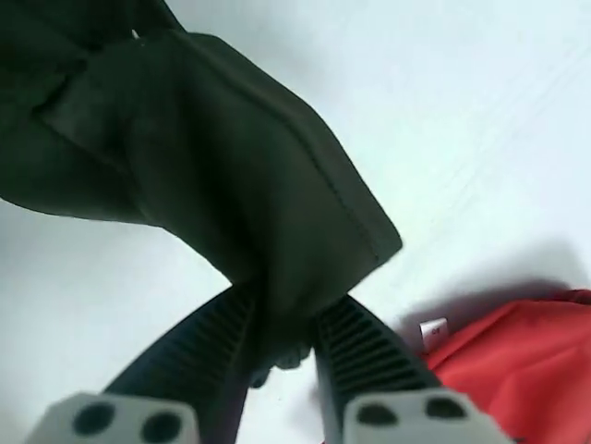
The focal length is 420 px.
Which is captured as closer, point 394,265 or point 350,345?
point 350,345

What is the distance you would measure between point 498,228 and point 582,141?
56mm

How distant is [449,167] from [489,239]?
4.7 cm

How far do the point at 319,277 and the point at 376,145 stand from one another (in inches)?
3.82

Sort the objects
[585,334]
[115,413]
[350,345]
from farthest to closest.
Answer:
1. [585,334]
2. [350,345]
3. [115,413]

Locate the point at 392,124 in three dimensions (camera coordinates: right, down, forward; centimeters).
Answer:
(4.8, -4.2, 19.5)

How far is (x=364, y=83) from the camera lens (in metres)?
0.187

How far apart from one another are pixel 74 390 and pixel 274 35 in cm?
21.9

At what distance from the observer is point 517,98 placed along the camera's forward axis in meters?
0.194

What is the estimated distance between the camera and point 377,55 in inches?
7.22

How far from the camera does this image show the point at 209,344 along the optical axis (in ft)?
0.321

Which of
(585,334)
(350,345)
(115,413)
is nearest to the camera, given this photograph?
(115,413)

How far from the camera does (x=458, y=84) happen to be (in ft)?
0.624

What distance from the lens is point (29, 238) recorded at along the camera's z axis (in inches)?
8.06

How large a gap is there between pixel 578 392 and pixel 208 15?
0.845ft

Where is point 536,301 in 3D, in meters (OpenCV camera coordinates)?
(0.129, 0.045, 0.221)

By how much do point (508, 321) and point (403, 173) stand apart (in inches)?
3.67

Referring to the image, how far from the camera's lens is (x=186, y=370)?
8.9 centimetres

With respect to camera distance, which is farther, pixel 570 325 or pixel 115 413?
pixel 570 325

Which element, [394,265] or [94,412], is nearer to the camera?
[94,412]

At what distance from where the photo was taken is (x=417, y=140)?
7.80 inches

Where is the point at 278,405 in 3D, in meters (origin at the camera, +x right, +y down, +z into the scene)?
(-0.007, 0.112, 0.250)

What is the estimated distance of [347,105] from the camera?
0.624 ft
